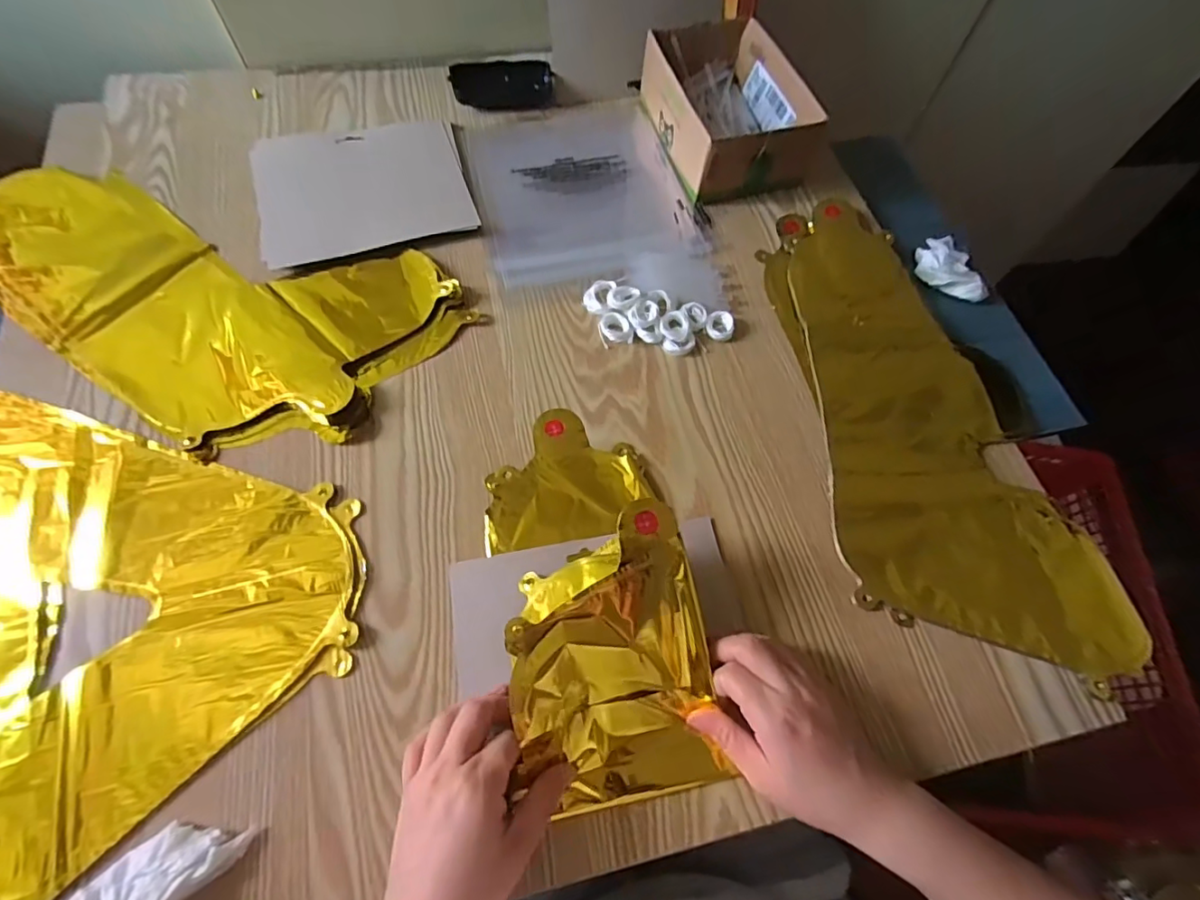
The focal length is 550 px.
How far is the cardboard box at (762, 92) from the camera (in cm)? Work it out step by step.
Opposite edges: (645, 109), (825, 109)
True size ~ 19.3 cm
Size in the image = 825 - 645 = 180 px
Distance from the camera = focal length * true size / size in the image = 550 * 19.3 / 180 = 59.0 cm
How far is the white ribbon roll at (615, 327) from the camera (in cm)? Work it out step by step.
Opposite edges: (597, 328), (633, 328)
True size ~ 3.1 cm
Size in the image = 633 - 597 = 36 px
Distance from the camera = focal length * true size / size in the image = 550 * 3.1 / 36 = 47.4 cm
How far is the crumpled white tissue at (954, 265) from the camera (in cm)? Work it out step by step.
Opposite edges: (925, 240), (982, 301)
True size ~ 8.3 cm
Size in the image = sqrt((982 - 925)**2 + (301 - 240)**2) = 83 px
Distance from the camera = focal length * true size / size in the image = 550 * 8.3 / 83 = 55.0 cm
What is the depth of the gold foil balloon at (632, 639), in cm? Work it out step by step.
Opposite edges: (628, 505), (626, 802)
True size ~ 18.5 cm
Size in the image = sqrt((628 - 626)**2 + (802 - 505)**2) = 297 px
Distance from the camera = focal length * true size / size in the image = 550 * 18.5 / 297 = 34.3 cm
